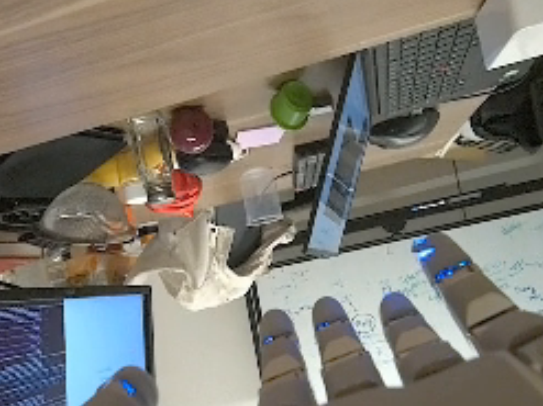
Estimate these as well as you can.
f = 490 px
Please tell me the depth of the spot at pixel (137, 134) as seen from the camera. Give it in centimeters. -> 58.0 centimeters
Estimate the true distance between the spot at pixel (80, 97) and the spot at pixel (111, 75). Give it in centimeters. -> 4.2 centimeters
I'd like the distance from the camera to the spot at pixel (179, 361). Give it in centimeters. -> 219.5 centimeters
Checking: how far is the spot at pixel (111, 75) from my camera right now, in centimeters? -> 38.8 centimeters
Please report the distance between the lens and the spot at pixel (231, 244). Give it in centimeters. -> 152.0 centimeters
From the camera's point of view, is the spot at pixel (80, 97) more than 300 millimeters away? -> yes
